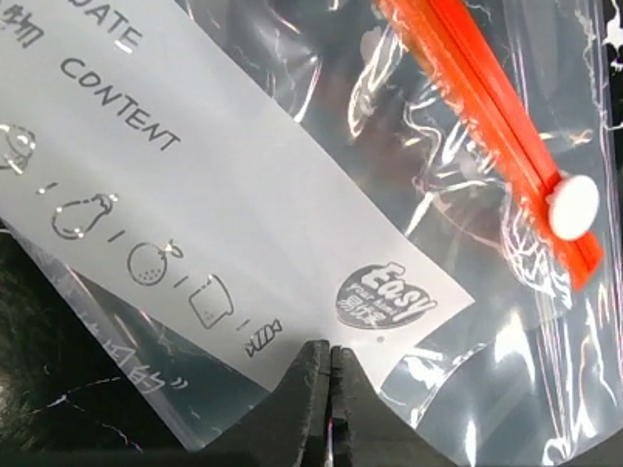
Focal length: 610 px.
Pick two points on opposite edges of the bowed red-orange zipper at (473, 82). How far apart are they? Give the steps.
Actual span ≈ 1.7 cm
Edges: (446, 101), (499, 64)
Span in pixels = sqrt((499 - 446)^2 + (101 - 64)^2) = 65 px
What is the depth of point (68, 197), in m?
0.12
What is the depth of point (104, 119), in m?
0.12
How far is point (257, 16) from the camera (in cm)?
13.1
